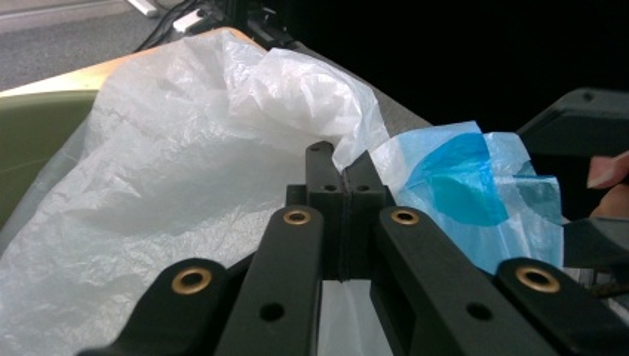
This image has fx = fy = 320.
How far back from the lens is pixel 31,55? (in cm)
about 120.3cm
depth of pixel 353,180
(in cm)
about 9.2cm
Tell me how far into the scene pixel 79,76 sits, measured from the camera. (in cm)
about 40.7cm
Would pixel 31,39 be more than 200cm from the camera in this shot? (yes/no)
no
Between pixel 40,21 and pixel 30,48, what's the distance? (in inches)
about 7.4in
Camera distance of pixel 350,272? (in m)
about 0.091m
